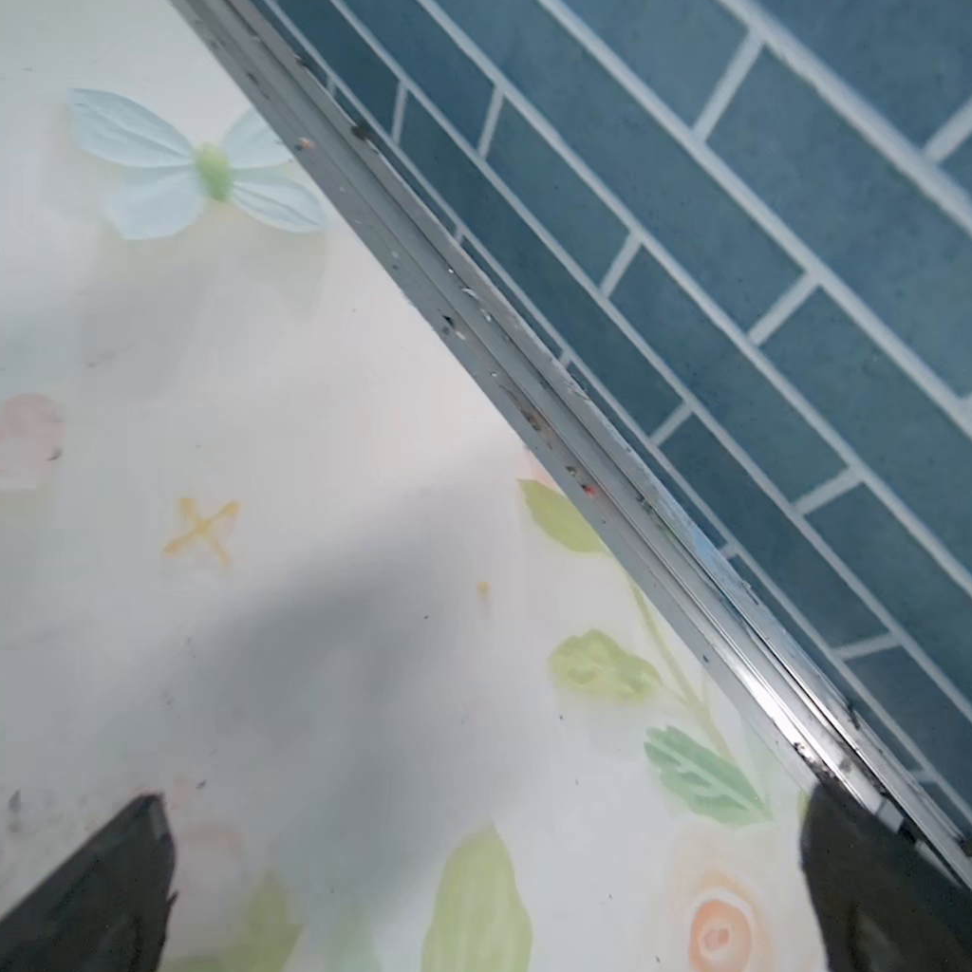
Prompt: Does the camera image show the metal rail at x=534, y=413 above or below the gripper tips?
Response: In the camera image, the metal rail at x=534, y=413 is above the gripper tips.

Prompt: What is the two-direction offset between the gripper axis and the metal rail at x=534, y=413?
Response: Move 30 mm to the right and 30 mm down.

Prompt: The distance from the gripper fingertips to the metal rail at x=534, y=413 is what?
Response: Something like 207 mm.

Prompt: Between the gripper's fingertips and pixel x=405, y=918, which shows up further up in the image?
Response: The gripper's fingertips are further up in the image.

